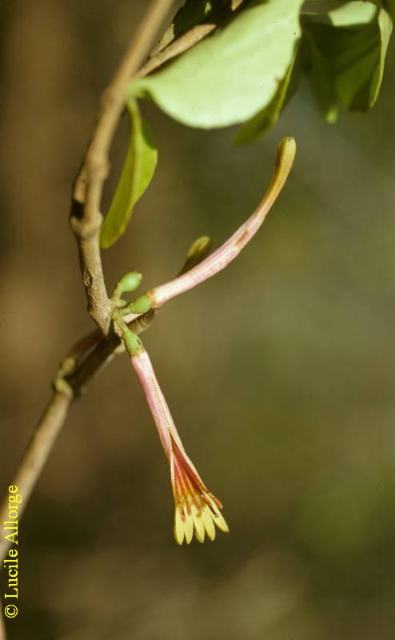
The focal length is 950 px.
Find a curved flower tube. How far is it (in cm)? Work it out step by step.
Pixel: (181, 466)
Edges: (138, 353), (204, 538)
Apparent size = √((204 − 138)² + (538 − 353)²) = 196 px
Physical size ≈ 3.7 cm
Distance from the camera = focal length × physical size ÷ apparent size = 950 × 3.7 ÷ 196 = 17.9 cm
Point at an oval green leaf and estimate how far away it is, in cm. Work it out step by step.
Pixel: (130, 177)
Edges: (109, 246), (137, 103)
Apparent size = √((137 − 109)² + (246 − 103)²) = 146 px
Physical size ≈ 2.3 cm
Distance from the camera = focal length × physical size ÷ apparent size = 950 × 2.3 ÷ 146 = 15.0 cm
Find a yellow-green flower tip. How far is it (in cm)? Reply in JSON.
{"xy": [197, 518], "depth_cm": 18.0}
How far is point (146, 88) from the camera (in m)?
0.140
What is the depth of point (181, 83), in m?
0.146
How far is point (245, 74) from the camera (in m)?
0.151
